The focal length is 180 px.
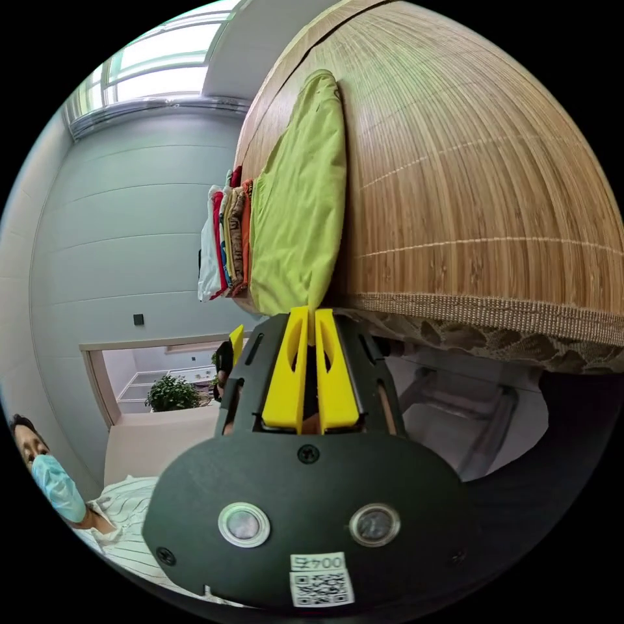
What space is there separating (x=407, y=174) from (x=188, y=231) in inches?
69.02

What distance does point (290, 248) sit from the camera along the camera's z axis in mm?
225

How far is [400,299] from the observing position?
0.11 meters

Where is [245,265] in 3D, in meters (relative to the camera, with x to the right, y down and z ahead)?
(-0.203, -0.153, 0.496)

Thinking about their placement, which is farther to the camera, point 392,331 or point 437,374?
point 437,374

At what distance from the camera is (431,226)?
89 millimetres

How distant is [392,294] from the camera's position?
119 millimetres

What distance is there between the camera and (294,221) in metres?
0.21

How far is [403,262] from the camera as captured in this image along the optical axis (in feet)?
0.36

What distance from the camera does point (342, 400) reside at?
2.58 inches

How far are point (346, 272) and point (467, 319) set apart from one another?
107mm

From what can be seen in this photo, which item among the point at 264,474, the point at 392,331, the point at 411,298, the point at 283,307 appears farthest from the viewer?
the point at 283,307

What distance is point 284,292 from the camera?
24.3 cm

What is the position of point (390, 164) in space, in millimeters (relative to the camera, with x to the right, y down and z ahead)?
(59, -118, 104)

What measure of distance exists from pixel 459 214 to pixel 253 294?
1.257 ft

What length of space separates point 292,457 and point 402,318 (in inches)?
5.04

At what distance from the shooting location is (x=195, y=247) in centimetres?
130.8

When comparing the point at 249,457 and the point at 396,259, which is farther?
the point at 396,259

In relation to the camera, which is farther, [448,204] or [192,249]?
[192,249]

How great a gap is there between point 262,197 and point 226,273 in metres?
0.24

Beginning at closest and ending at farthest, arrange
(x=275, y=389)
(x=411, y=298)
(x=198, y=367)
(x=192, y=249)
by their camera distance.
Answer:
1. (x=275, y=389)
2. (x=411, y=298)
3. (x=192, y=249)
4. (x=198, y=367)

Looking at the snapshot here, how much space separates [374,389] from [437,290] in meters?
0.07

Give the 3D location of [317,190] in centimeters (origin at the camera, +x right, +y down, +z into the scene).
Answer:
(0.3, -12.8, 15.6)
